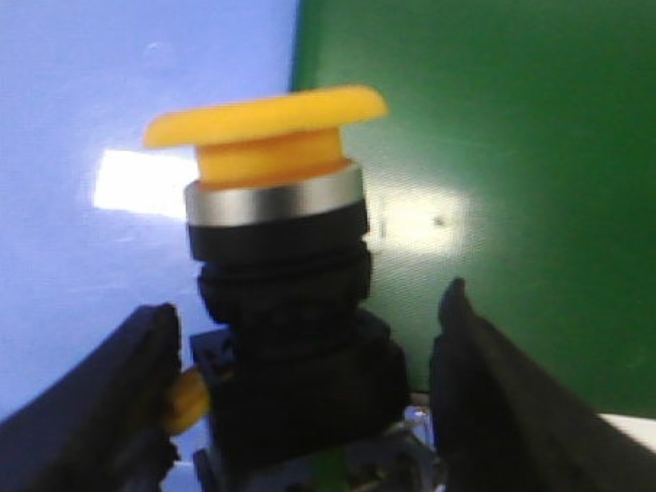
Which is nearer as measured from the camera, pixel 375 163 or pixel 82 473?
pixel 82 473

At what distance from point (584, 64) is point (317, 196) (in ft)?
0.556

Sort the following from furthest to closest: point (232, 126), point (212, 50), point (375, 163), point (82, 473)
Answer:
1. point (212, 50)
2. point (375, 163)
3. point (232, 126)
4. point (82, 473)

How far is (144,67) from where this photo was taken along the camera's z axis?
0.298 meters

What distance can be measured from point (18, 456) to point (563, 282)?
0.204 metres

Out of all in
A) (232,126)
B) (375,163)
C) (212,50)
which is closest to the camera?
(232,126)

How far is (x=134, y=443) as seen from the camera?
98 mm

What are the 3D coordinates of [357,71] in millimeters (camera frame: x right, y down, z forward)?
(10, -59, 240)

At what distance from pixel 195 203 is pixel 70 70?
0.217 m

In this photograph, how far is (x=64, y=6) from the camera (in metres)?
0.296

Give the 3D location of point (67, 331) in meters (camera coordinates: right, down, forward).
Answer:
(-0.110, 0.036, 0.302)

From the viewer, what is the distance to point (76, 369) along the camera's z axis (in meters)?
0.099

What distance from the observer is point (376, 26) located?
0.238m

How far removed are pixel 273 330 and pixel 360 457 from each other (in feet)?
0.080

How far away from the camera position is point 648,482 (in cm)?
7.4

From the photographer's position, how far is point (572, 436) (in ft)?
0.271

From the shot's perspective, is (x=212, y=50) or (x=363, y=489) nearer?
(x=363, y=489)

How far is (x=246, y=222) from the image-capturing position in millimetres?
108

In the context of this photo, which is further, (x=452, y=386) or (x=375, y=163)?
(x=375, y=163)

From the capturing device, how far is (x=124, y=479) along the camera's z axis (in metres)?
0.096

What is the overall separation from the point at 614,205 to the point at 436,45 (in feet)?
0.267

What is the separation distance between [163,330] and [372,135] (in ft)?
0.468

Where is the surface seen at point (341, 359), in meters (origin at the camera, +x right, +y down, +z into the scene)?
(0.002, 0.018, 0.114)
